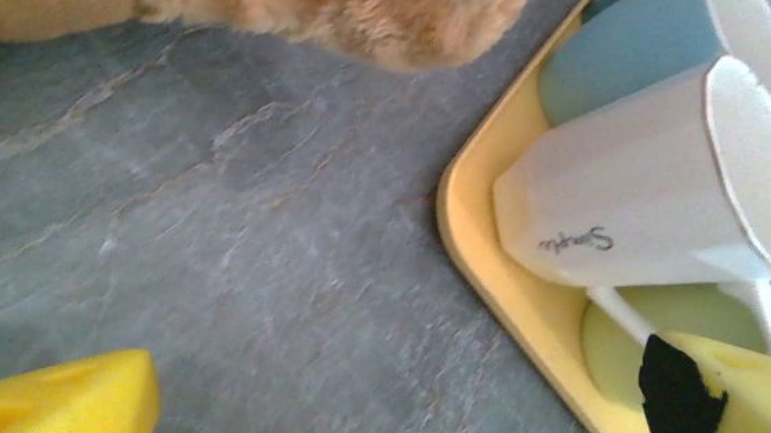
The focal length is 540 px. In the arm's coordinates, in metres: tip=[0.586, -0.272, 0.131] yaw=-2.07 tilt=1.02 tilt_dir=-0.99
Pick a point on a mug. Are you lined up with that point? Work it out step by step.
Mug: at (704, 13)
Where the gripper would land if lowered vertically: (197, 372)
Offset right in the image ≈ 0.166 m
Offset up in the image ≈ 0.145 m
Image right, in the arm's axes = (cos(yaw), sin(yaw)) = (cos(-2.07), sin(-2.07)) = (-0.479, -0.878)
Image up, in the arm's axes = (-sin(yaw), cos(yaw)) = (0.878, -0.479)
Move = offset right × image right + offset up × image up = 0.166 × (-0.479, -0.878) + 0.145 × (0.878, -0.479) = (0.048, -0.215) m
New position = tip + move = (0.586, -0.272) + (0.048, -0.215) = (0.634, -0.487) m
Length of the move = √(0.048² + (-0.215)²) = 0.220 m
Lined up (within 0.02 m)? 0.220 ≥ 0.02, so no
